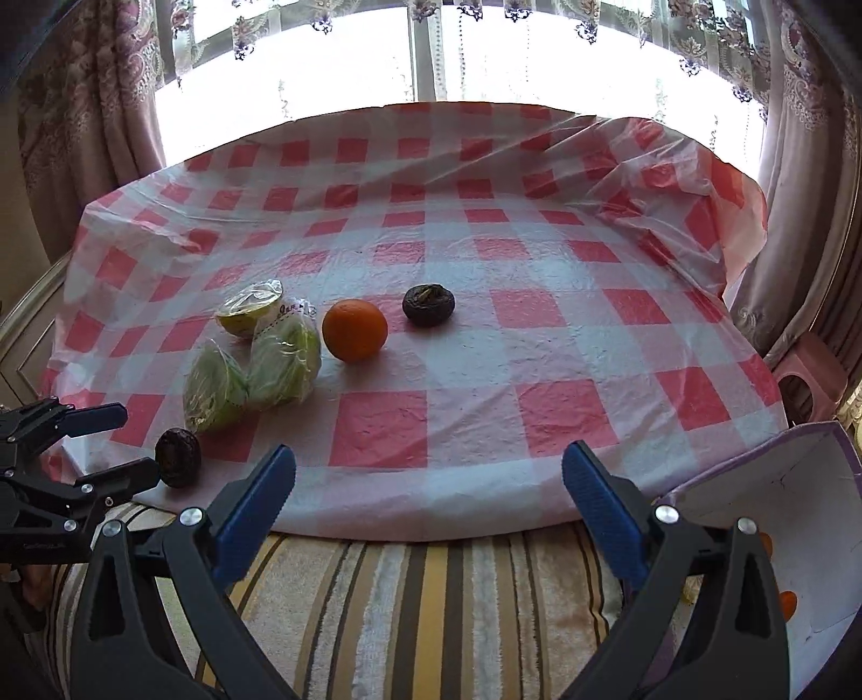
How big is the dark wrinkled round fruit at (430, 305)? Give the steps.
Physical span: about 4.0 cm
Opposite edges: (402, 305), (454, 305)
Span in the image = 454 - 402 = 52 px
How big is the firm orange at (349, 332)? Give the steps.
Physical span: about 4.2 cm
Opposite edges: (329, 350), (378, 309)
Span in the image = sqrt((378 - 329)^2 + (350 - 309)^2) = 64 px
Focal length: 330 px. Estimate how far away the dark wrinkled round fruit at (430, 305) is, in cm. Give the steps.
Depth = focal length * physical span / span in the image = 330 * 4.0 / 52 = 25.4 cm
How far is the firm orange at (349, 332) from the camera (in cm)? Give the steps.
Depth = focal length * physical span / span in the image = 330 * 4.2 / 64 = 21.7 cm
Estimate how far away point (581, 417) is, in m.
0.19
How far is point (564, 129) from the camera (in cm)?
45.1
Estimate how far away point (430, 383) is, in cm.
21.7
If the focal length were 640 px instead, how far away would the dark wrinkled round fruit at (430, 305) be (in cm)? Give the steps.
Depth = focal length * physical span / span in the image = 640 * 4.0 / 52 = 49.2 cm
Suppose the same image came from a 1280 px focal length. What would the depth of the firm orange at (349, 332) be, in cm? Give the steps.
Depth = focal length * physical span / span in the image = 1280 * 4.2 / 64 = 84.0 cm
